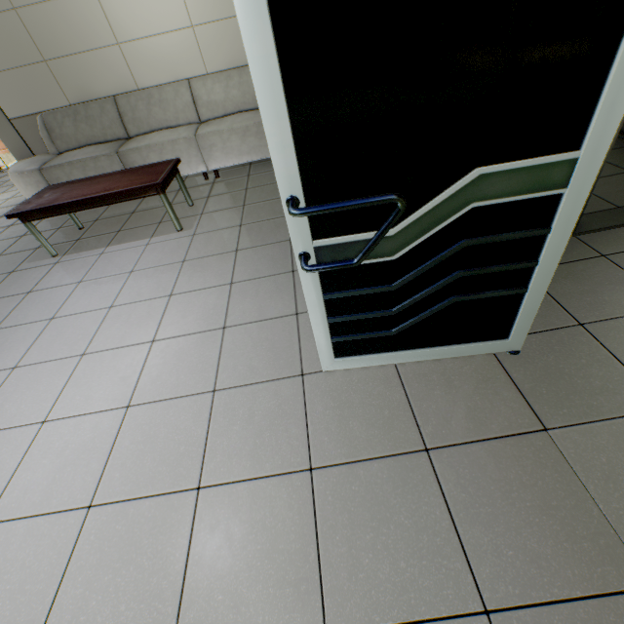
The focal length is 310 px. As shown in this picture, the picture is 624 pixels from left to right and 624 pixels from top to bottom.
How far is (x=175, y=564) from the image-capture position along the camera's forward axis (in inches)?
46.4

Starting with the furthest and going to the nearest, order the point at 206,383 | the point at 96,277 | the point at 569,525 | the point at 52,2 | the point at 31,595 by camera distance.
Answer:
the point at 52,2, the point at 96,277, the point at 206,383, the point at 31,595, the point at 569,525

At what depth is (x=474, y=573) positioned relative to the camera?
102 cm

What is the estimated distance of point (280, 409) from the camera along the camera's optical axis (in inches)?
62.4

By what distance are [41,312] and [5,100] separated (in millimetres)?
3910

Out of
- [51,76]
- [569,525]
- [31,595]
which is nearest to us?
[569,525]

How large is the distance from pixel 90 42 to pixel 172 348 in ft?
15.2

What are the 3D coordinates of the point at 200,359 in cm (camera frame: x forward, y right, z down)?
(193, -69, 29)

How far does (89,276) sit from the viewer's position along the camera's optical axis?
117 inches

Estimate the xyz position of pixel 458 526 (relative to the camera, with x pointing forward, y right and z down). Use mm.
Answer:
(1117, 525, 770)

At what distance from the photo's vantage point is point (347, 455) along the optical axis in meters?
1.36

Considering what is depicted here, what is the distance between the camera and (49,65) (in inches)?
162

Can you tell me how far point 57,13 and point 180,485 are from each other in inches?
222

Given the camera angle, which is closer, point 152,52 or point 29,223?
point 29,223

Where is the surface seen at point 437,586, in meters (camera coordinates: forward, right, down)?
(1.01, 0.41, 0.89)

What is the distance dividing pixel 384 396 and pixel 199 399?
39.1 inches

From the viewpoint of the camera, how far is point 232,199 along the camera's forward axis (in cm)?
378

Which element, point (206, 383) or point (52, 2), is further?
point (52, 2)

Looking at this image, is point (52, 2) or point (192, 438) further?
point (52, 2)

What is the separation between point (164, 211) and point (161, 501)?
3.48m

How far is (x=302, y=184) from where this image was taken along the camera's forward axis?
3.39 feet

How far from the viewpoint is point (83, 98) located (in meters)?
4.39

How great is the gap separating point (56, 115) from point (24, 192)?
1166mm
